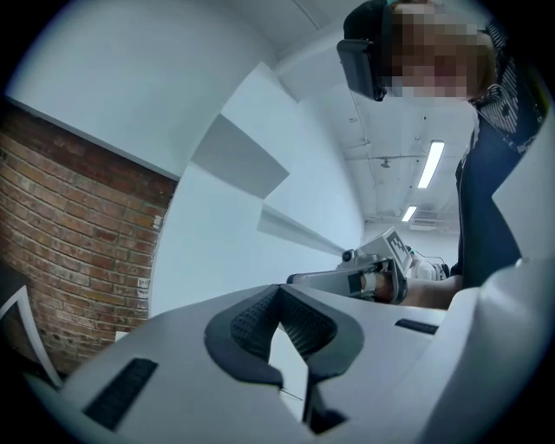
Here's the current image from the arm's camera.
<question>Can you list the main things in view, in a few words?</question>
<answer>gripper jaws, a person, walls, ceiling lights, handheld device</answer>
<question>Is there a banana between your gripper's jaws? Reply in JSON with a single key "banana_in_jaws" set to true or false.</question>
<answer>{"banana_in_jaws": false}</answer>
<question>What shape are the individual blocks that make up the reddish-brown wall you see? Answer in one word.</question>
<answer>rectangular</answer>
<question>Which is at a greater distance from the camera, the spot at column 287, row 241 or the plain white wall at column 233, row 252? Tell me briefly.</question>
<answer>The spot at column 287, row 241 is the farther one.</answer>
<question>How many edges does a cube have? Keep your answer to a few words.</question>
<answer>twelve edges</answer>
